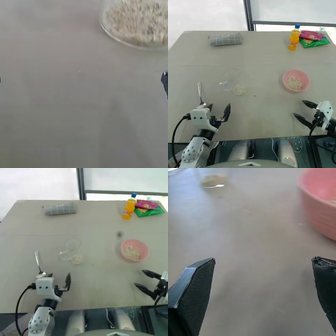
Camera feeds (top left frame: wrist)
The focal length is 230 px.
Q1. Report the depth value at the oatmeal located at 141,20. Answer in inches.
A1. I'd estimate 7.2 in.

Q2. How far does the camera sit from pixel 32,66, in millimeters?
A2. Looks like 138 mm.

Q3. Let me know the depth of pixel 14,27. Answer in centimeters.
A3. About 16.1 cm from the camera.

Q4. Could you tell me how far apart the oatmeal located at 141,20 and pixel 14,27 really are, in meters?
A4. ~0.096 m

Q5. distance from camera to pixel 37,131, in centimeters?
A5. About 10.7 cm.

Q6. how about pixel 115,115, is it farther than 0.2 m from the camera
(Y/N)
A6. N.

